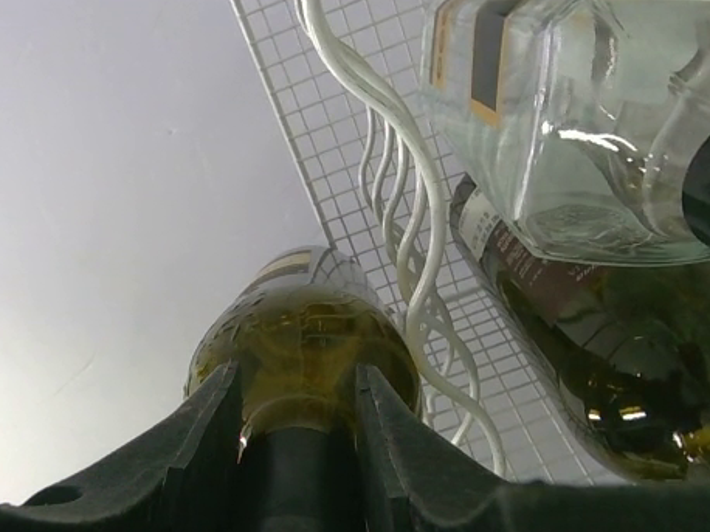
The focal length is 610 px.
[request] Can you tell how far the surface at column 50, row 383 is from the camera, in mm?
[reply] 499 mm
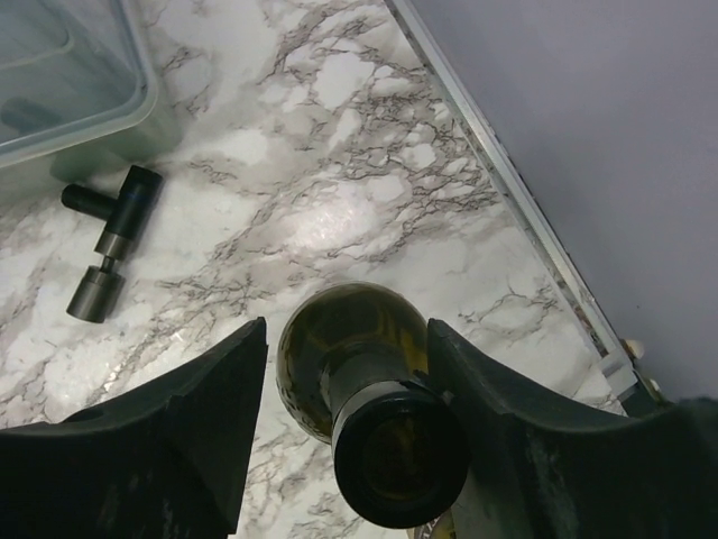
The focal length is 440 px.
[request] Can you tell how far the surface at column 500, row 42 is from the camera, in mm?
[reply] 344 mm
